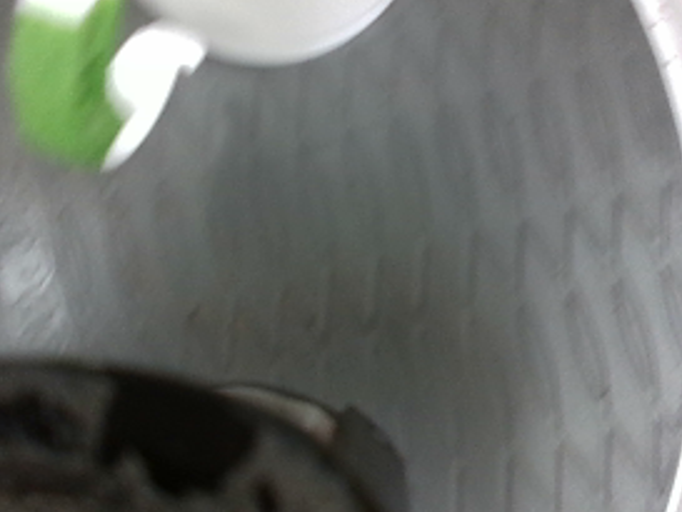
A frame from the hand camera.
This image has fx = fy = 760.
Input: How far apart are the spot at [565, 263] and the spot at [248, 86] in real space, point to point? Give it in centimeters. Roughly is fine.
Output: 7 cm
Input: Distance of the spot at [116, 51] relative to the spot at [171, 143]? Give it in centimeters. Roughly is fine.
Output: 6 cm
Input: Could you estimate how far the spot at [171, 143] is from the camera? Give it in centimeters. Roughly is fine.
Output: 16 cm
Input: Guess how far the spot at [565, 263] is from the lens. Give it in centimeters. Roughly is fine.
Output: 16 cm
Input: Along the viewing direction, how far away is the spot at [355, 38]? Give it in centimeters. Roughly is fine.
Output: 16 cm
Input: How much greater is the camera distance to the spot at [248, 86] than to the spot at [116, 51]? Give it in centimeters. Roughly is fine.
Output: 6 cm
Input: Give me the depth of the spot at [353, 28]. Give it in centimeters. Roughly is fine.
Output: 16 cm
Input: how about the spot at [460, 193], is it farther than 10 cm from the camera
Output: Yes
